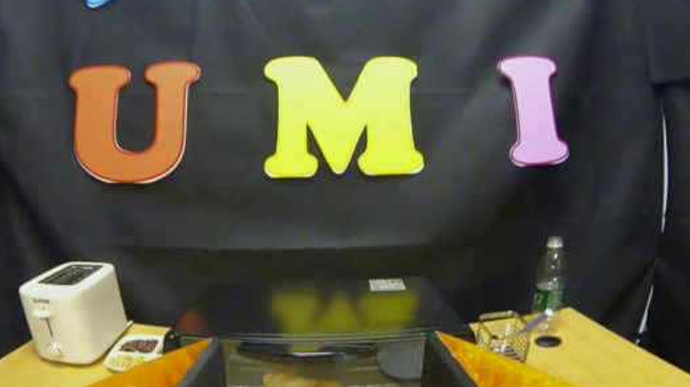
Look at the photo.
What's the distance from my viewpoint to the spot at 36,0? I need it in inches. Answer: 28.8 in
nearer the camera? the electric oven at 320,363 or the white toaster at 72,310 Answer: the electric oven
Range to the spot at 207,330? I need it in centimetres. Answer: 40.9 cm
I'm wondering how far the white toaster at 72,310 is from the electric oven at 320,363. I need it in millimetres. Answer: 399 mm
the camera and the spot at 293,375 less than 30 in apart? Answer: yes
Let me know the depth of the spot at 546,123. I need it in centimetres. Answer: 90.7 cm
